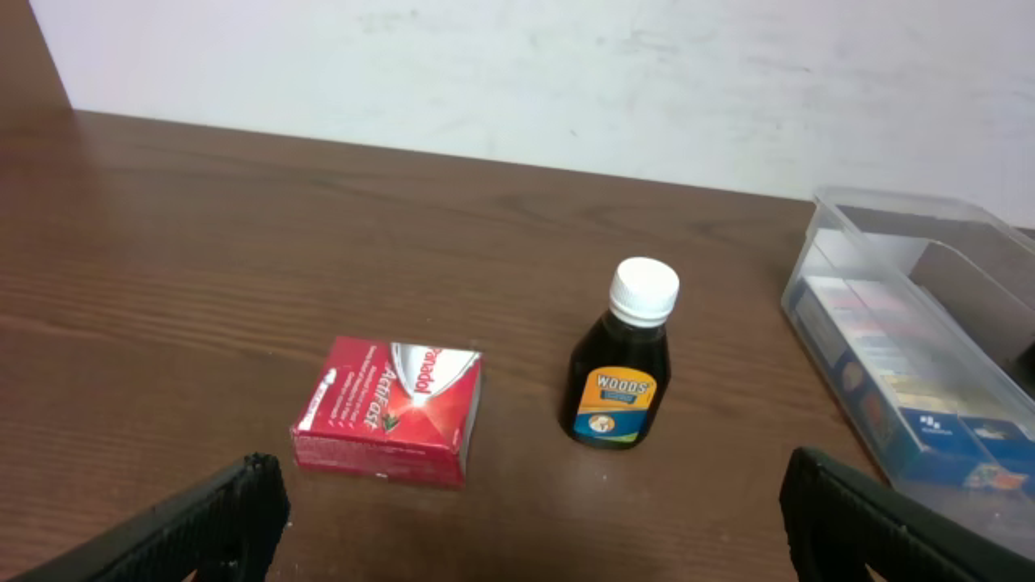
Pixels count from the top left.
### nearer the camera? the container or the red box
Comparing the container with the red box, the nearer to the camera is the red box.

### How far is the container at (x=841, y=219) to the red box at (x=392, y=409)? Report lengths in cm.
The red box lies at a distance from the container of about 31.1 centimetres.

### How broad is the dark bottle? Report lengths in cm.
The dark bottle measures 4.7 centimetres across.

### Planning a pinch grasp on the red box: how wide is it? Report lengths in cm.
In reality, the red box is 8.4 centimetres wide.

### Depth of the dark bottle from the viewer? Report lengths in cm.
The range from the camera to the dark bottle is 25.8 centimetres.

